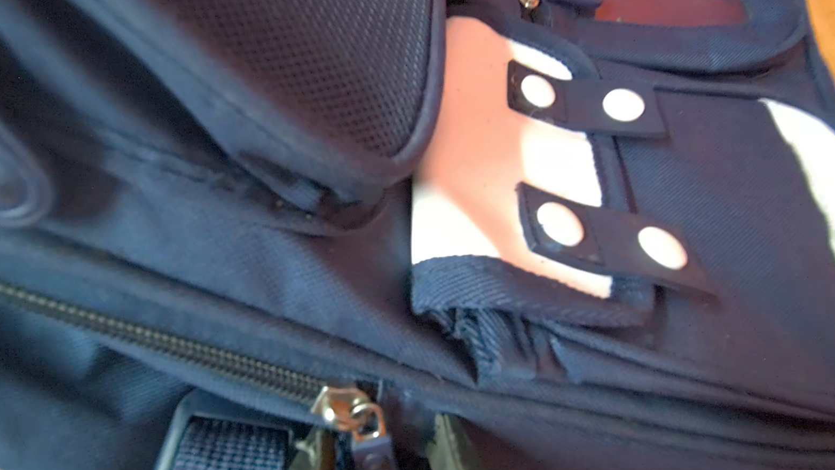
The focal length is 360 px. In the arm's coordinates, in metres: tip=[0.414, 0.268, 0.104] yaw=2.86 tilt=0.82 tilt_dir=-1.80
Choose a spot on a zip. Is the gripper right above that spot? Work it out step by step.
Zip: pixel (343, 405)
Spot straight below the gripper: (382, 435)
Error right in the image ~ -0.009 m
Error up in the image ~ 0.008 m
Image right, in the arm's axes = (cos(yaw), sin(yaw)) = (cos(2.86), sin(2.86)) = (-0.961, 0.278)
Image up, in the arm's axes = (-sin(yaw), cos(yaw)) = (-0.278, -0.961)
Move = error right * image right + error up * image up = -0.009 * (-0.961, 0.278) + 0.008 * (-0.278, -0.961) = (0.006, -0.010) m
New position = tip + move = (0.414, 0.268) + (0.006, -0.010) = (0.420, 0.258) m
Length of the move = sqrt(0.006**2 + (-0.010)**2) = 0.012 m
Lined up (within 0.02 m)? 0.012 < 0.02, so yes
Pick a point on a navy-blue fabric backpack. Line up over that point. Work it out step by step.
Navy-blue fabric backpack: pixel (400, 240)
Spot straight below the gripper: (382, 435)
Error right in the image ~ 0.005 m
Error up in the image ~ 0.048 m
Image right, in the arm's axes = (cos(yaw), sin(yaw)) = (cos(2.86), sin(2.86)) = (-0.961, 0.278)
Image up, in the arm's axes = (-sin(yaw), cos(yaw)) = (-0.278, -0.961)
Move = error right * image right + error up * image up = 0.005 * (-0.961, 0.278) + 0.048 * (-0.278, -0.961) = (-0.018, -0.045) m
New position = tip + move = (0.414, 0.268) + (-0.018, -0.045) = (0.396, 0.223) m
Length of the move = sqrt((-0.018)**2 + (-0.045)**2) = 0.048 m
Already lined up (within 0.02 m)? 0.048 >= 0.02, so no
